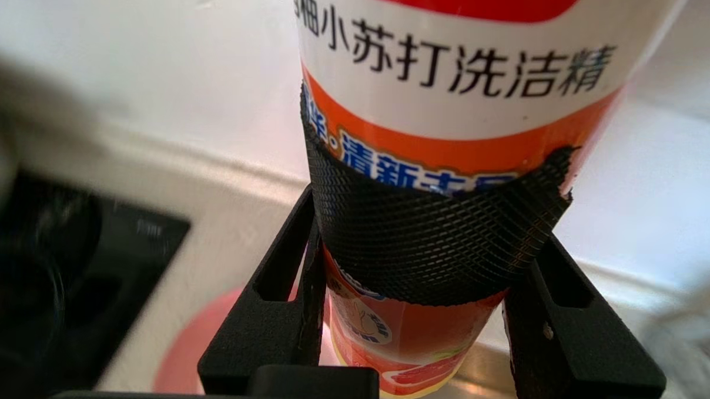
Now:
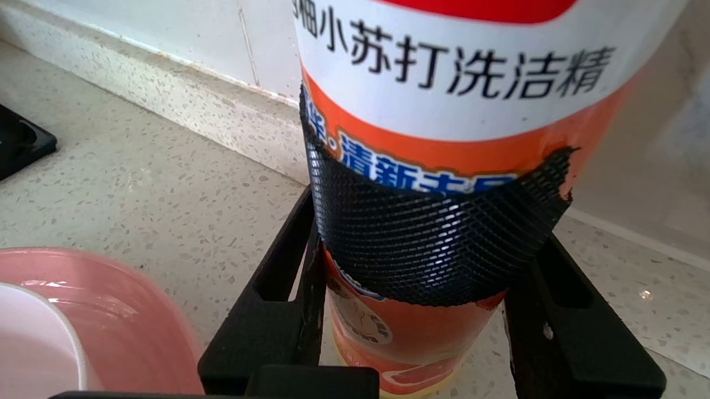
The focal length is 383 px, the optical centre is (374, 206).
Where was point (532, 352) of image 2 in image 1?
on the gripper
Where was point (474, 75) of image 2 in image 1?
on the gripper
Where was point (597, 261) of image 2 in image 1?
hidden
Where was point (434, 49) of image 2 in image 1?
on the gripper
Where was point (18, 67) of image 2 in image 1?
[100, 166]
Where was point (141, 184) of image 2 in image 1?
[247, 241]
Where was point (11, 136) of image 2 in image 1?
[157, 227]
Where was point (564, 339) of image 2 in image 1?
on the gripper
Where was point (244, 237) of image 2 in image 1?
hidden
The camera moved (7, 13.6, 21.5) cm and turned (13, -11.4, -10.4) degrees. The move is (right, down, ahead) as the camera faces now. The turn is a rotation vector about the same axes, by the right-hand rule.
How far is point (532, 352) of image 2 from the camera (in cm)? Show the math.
Match in image 1: it moves with the camera, so can't triangulate
Depth by eye ≈ 8.9 cm
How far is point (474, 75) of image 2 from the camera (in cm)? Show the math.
Match in image 1: it moves with the camera, so can't triangulate
Depth by eye ≈ 4.8 cm
